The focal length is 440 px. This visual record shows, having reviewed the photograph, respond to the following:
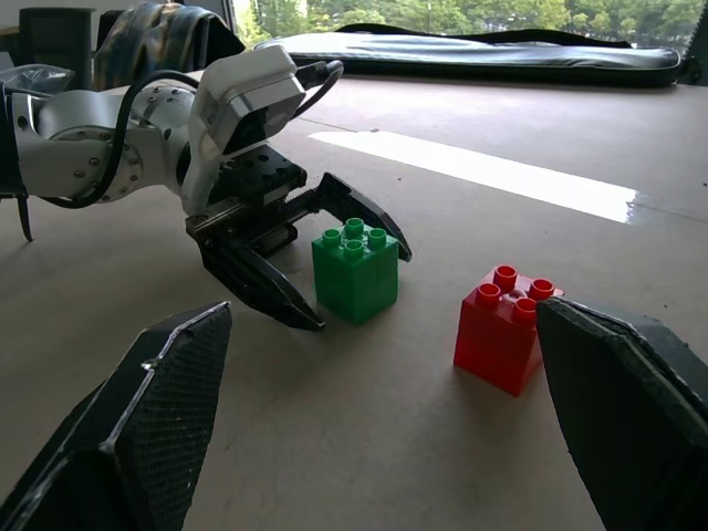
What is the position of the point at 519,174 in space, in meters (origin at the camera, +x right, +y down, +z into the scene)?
(0.151, -0.080, 0.383)

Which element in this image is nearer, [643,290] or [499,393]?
[499,393]

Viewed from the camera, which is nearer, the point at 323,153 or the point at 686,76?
the point at 323,153

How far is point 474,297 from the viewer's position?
18.6 centimetres

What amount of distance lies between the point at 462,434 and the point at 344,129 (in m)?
0.401

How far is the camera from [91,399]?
6.4 cm

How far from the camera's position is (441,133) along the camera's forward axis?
48.3 cm

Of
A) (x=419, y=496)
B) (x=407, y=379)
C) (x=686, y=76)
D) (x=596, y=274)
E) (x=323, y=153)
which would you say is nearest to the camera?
(x=419, y=496)

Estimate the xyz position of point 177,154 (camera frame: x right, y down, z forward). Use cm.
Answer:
(-10.5, -6.9, 27.1)

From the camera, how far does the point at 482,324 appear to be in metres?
0.182

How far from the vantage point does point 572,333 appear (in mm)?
81

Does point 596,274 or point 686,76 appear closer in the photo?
point 596,274

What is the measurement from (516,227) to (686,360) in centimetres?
25.6

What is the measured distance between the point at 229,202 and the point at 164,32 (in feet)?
3.439

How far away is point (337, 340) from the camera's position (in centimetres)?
22.9

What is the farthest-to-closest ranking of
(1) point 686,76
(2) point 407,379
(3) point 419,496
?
(1) point 686,76, (2) point 407,379, (3) point 419,496

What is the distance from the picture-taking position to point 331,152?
0.448 metres

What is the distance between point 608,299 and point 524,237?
2.89 inches

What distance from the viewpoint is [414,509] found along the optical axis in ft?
0.508

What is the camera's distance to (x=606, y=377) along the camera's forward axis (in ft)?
0.231

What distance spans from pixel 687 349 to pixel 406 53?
2.610 ft

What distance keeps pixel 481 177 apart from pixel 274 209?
20.1 centimetres

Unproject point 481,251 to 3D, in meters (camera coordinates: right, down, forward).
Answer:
(0.088, -0.009, 0.286)
